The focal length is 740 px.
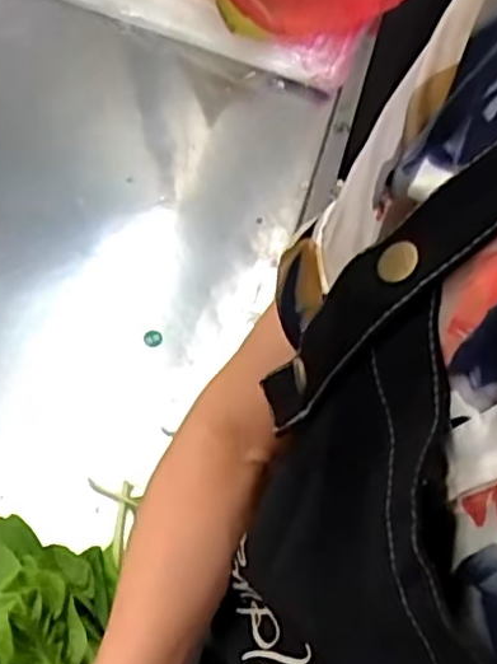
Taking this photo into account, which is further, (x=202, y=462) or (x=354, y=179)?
(x=202, y=462)

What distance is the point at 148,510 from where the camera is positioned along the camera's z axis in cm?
41.5

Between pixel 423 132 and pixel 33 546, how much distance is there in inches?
15.22

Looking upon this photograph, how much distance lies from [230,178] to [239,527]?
1.418 ft

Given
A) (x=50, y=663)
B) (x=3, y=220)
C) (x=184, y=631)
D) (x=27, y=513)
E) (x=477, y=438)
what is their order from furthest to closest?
(x=3, y=220) > (x=27, y=513) > (x=50, y=663) > (x=184, y=631) > (x=477, y=438)

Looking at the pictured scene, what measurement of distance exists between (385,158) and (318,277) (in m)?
0.061

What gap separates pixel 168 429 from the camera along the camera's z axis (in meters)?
0.616

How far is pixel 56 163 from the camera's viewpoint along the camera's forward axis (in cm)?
79.6

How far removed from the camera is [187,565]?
1.335 ft

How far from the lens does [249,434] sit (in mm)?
409

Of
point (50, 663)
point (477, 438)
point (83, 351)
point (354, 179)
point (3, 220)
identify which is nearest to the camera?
point (477, 438)

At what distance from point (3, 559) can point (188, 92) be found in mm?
548

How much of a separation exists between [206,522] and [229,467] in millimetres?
34

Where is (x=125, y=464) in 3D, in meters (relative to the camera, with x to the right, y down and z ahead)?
(-0.101, 0.109, 0.592)

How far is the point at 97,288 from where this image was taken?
68.6 cm

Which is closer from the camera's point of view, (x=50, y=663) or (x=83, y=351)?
(x=50, y=663)

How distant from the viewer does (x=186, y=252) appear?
2.303 feet

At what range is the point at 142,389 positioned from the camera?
24.83 inches

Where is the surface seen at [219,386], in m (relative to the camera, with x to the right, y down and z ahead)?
(-0.017, 0.031, 0.420)

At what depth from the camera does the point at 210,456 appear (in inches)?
16.33

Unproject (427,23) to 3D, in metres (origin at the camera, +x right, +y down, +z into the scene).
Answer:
(0.253, -0.440, 1.135)

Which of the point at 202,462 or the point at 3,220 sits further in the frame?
the point at 3,220

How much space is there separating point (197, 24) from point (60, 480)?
54.1 centimetres
